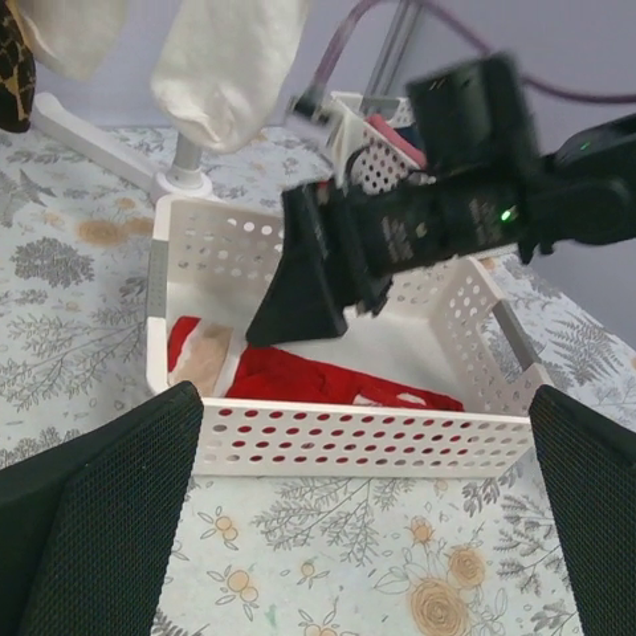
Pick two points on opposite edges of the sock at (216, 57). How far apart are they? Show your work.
Real size ~ 9.3 cm
Edges: (167, 39), (281, 83)
Size in pixels = sqrt((281 - 167)**2 + (83 - 39)**2) = 122 px
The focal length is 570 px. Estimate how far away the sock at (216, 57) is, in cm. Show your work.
Distance from the camera = focal length * real size / size in pixels = 570 * 9.3 / 122 = 43.5 cm
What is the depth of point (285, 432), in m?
0.347
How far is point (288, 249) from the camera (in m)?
0.370
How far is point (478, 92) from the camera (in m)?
0.322
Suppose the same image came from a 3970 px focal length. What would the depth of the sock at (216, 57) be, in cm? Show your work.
Distance from the camera = focal length * real size / size in pixels = 3970 * 9.3 / 122 = 302.6 cm
